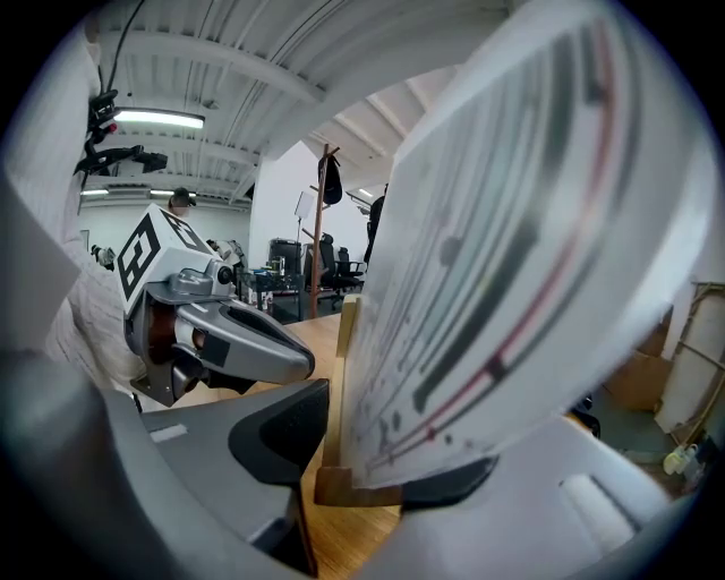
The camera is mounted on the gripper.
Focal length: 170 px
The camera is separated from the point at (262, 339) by 11 cm.
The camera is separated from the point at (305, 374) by 11 cm.
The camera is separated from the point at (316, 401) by 8 cm.
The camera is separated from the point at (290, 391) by 7 cm.
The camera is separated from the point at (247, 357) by 10 cm.
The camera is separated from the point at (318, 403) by 8 cm.
